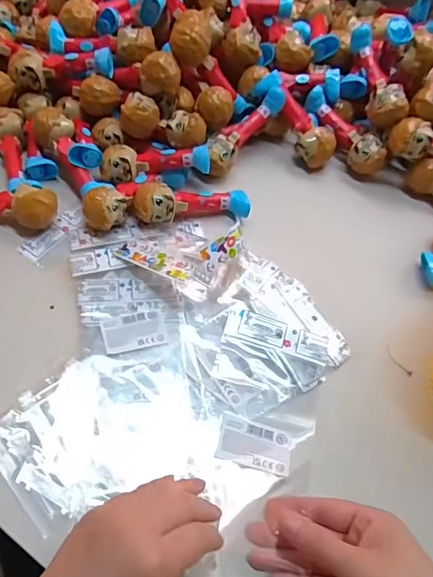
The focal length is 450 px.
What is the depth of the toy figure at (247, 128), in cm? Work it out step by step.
Edges: (282, 89), (209, 174)
Real size: about 13.5 cm
Size in the image = sqrt((282 - 209)^2 + (174 - 89)^2) = 112 px
Distance from the camera = focal length * real size / size in the image = 450 * 13.5 / 112 = 54.2 cm
